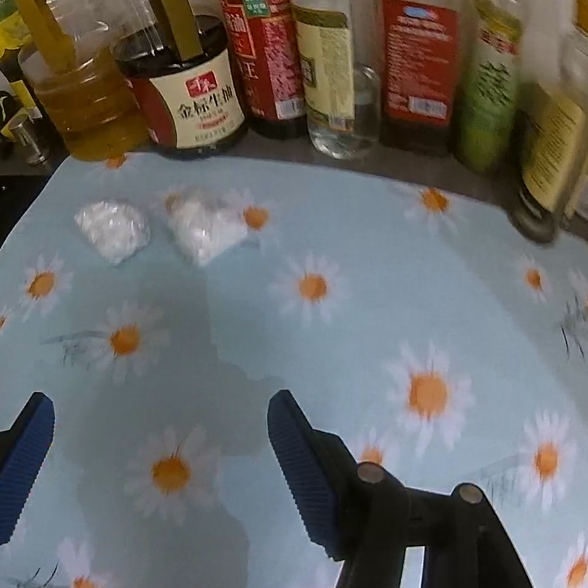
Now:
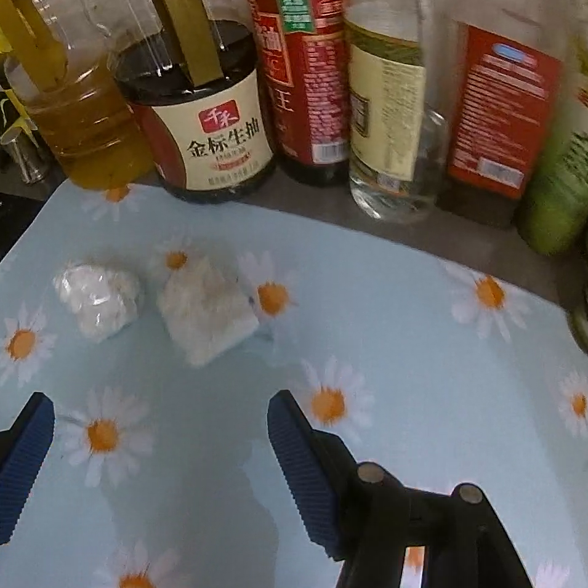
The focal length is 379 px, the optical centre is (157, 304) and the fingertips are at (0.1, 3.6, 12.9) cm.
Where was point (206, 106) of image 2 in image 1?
[191, 76]
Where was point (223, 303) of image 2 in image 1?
[219, 212]
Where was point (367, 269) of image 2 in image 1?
[330, 192]
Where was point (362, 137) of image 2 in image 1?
[312, 88]
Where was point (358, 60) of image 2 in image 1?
[302, 32]
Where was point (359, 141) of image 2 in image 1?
[310, 92]
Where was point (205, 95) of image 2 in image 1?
[190, 67]
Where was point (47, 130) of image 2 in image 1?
[55, 109]
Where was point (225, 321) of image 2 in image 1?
[223, 226]
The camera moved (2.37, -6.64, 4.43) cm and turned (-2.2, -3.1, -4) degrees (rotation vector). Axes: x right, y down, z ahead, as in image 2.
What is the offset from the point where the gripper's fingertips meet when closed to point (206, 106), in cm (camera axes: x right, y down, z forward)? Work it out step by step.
Same point in image 1: (191, 76)
Lens distortion: too large to triangulate
Depth: about 20.4 cm
Right of the camera: about 3.0 cm
Down from the camera: about -11.9 cm
From the fingertips = (right, down, depth) - fingertips = (3.0, -11.9, 20.4) - (0.1, 3.6, 12.9) = (2.9, -15.5, 7.5) cm
Between the fingers? no
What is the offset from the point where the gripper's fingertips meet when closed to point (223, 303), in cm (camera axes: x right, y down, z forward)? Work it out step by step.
Same point in image 1: (219, 212)
Lens distortion: small
With the camera's turn undone = (219, 212) rotated by (2.2, 3.1, 4) degrees = (248, 201)
Parallax in y = 201 - 303 = -102 px
Pixels from centre = 201 - 304 = -103 px
Depth = (focal length * move down - pixels from centre * move ahead) / parallax = (379 * (-6.64) - (-103) * 4.43) / (-102) = (-2516.56 - (-456.29)) / (-102) = -2060.27 / (-102) = 20.2 cm
Right of the camera = (x - centre x) * depth / focal length = (223 - 157) * 20.2 / 379 = 3.5 cm
Down from the camera = (y - centre y) * depth / focal length = (303 - 304) * 20.2 / 379 = -0.1 cm
From the fingertips = (right, down, depth) - fingertips = (3.5, -0.1, 20.2) - (0.1, 3.6, 12.9) = (3.4, -3.7, 7.3) cm
Between the fingers? no
